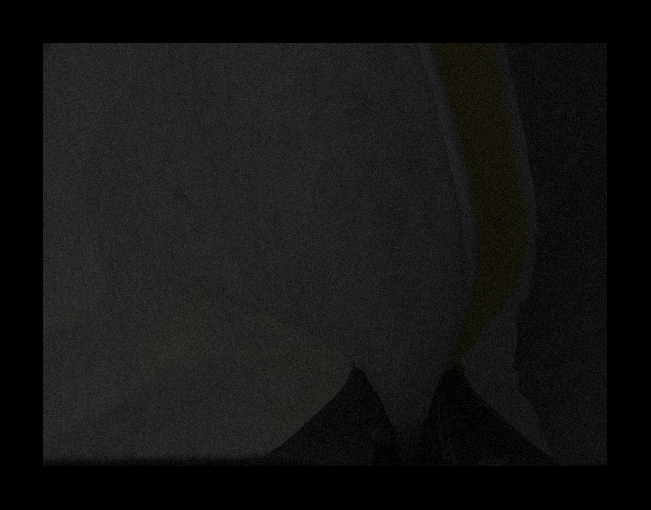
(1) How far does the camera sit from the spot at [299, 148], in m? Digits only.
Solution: 0.129
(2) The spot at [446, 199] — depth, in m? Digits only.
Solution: 0.113
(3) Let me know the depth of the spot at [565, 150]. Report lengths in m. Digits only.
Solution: 0.312
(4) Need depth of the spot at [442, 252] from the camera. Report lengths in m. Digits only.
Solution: 0.112
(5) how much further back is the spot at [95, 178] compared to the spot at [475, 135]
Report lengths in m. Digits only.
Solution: 0.132
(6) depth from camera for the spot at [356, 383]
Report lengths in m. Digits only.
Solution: 0.109
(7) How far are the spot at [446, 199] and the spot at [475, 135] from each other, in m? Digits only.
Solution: 0.016
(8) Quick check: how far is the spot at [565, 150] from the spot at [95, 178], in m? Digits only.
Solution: 0.231
